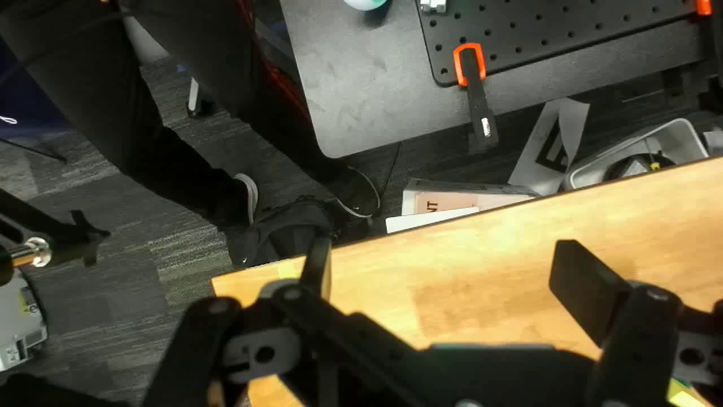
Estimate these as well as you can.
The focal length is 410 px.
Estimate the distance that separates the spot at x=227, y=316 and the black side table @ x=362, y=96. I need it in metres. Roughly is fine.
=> 0.5 m.
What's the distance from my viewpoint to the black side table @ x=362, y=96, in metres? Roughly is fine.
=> 0.5 m.
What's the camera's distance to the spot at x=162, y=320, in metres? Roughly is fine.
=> 1.5 m.
